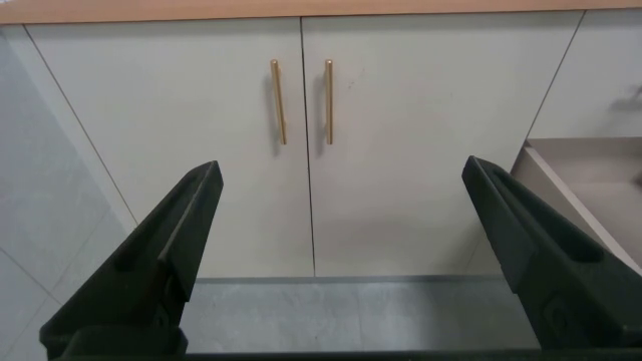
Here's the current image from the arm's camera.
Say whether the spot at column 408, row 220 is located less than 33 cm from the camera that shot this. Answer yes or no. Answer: No.
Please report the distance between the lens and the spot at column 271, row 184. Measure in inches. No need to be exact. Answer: 25 in.
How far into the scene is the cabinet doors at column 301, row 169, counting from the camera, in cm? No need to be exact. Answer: 62 cm.
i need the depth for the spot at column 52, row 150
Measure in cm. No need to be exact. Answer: 54 cm.
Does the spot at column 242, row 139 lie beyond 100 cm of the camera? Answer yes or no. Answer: No.
